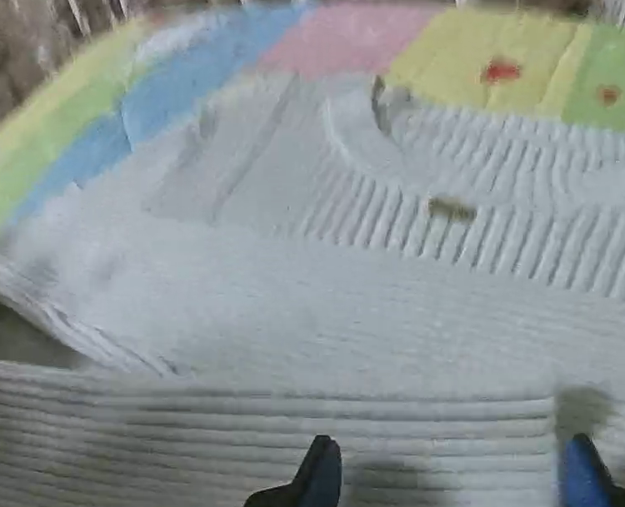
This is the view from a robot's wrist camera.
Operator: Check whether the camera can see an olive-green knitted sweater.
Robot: No.
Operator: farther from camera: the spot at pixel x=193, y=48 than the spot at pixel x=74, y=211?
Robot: Yes.
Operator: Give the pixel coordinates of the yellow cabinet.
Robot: Not in view.
